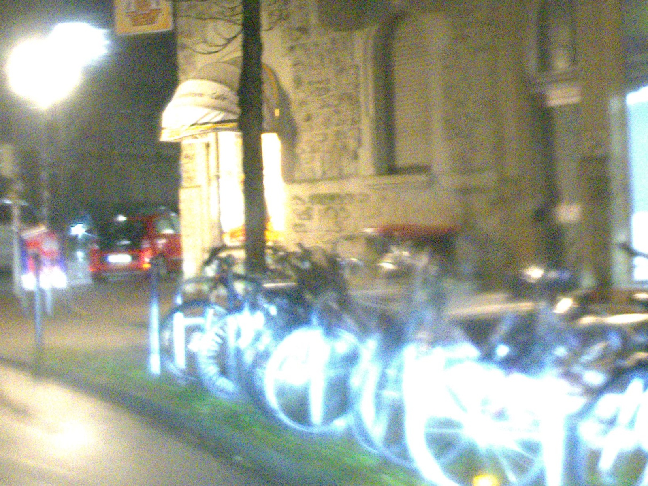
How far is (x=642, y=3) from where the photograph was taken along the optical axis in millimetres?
13978

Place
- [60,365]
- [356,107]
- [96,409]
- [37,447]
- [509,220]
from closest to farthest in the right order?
[37,447] → [96,409] → [60,365] → [509,220] → [356,107]

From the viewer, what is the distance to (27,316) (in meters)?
19.0

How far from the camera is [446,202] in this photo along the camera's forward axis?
16786mm

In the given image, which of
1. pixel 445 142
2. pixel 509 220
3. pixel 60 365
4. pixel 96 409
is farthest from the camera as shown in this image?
pixel 445 142

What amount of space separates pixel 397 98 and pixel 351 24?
1117mm

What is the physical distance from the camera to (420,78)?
17.6 meters

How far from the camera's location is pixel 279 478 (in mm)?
8189

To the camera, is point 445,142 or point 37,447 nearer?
point 37,447

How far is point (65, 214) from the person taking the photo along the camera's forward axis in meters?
19.1

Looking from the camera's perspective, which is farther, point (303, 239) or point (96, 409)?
point (303, 239)

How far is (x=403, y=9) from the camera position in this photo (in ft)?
57.2

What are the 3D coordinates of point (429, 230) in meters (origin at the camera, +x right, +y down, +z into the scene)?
(1.20, -0.14, 15.94)

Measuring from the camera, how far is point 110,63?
58.3 metres

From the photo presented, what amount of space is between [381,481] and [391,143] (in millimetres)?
10933

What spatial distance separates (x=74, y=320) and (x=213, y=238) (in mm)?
2958

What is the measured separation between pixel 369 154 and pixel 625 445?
12199 mm

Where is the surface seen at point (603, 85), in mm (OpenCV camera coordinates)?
(2859, -1598, 14231)

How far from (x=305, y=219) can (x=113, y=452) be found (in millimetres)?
10457

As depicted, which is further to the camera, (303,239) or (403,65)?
(303,239)

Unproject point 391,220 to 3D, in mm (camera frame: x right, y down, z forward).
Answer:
(863, -277, 17684)

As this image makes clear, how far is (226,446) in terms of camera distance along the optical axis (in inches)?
355

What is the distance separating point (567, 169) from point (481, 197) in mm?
1128
